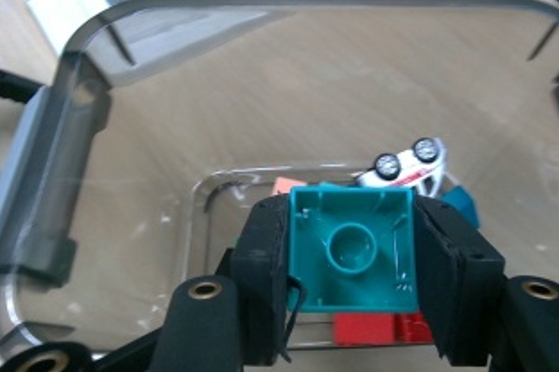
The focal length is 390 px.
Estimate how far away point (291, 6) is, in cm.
18.3
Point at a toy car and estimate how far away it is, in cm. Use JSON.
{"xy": [412, 169], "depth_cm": 24.0}
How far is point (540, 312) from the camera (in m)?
0.063
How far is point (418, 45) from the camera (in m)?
0.207
